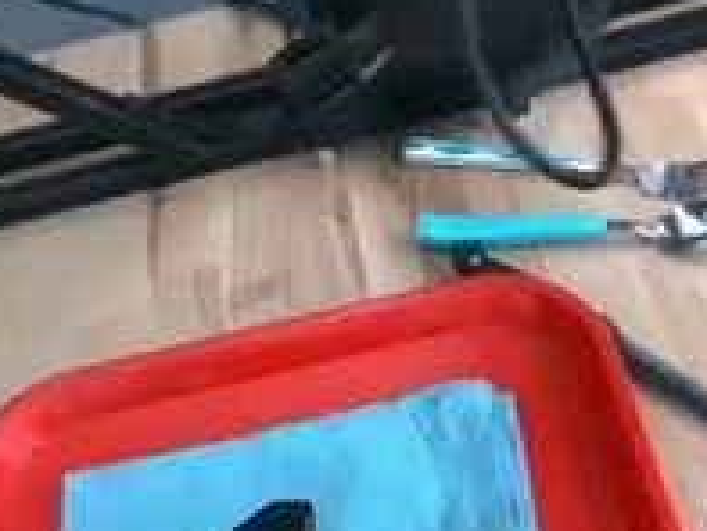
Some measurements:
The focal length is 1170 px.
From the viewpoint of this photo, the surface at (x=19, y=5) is 253.2cm away.
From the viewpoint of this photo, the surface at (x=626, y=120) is 73.1cm away.
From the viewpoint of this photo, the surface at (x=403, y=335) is 64.4cm away.
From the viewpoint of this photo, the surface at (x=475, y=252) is 67.7cm away.
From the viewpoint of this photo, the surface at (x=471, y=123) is 75.7cm away.
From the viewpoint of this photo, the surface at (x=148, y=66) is 87.0cm away.
